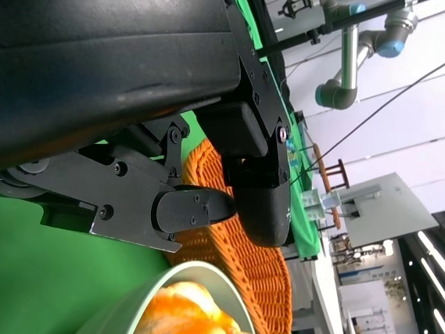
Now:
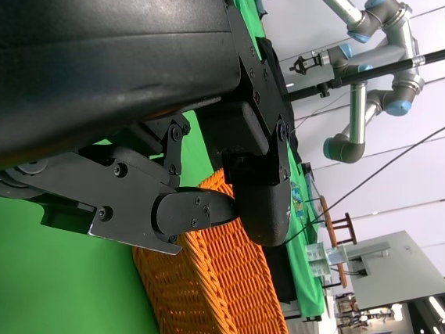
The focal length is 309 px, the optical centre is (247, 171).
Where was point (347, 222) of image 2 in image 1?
[340, 168]
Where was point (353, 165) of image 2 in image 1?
[346, 111]
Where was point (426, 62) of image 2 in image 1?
[419, 0]
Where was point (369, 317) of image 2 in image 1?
[362, 253]
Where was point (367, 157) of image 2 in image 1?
[359, 102]
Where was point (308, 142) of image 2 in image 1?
[300, 90]
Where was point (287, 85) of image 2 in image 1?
[276, 31]
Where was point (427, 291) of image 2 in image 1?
[415, 227]
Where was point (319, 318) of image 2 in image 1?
[315, 258]
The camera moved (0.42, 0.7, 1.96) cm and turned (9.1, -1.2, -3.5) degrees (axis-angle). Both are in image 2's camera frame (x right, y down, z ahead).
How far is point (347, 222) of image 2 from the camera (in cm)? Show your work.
Match in image 1: (340, 168)
Lens distortion: small
Corrected for the turn = (340, 168) rotated by (-9.1, 1.2, 3.5) degrees = (347, 224)
Shift in y = 224 - 222 = 2 px, too small to triangulate
Estimated depth ≈ 121.0 cm
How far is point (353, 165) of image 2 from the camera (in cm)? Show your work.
Match in image 1: (346, 111)
Lens distortion: small
Corrected for the turn = (346, 111) rotated by (-9.1, 1.2, 3.5) degrees = (353, 167)
Shift in y = 167 - 165 = 2 px, too small to triangulate
Estimated depth ≈ 185.0 cm
